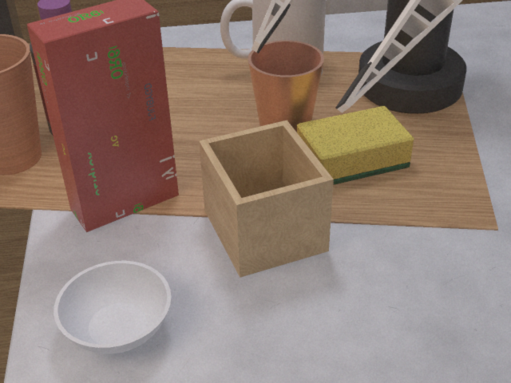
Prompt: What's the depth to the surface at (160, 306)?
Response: 54.3 cm

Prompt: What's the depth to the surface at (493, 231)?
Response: 62.5 cm

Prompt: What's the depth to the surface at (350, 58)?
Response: 86.6 cm

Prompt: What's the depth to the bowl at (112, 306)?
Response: 55.9 cm

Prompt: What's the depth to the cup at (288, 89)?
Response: 68.3 cm

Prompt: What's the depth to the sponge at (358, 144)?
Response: 66.6 cm

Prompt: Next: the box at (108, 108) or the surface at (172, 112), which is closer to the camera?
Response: the box at (108, 108)

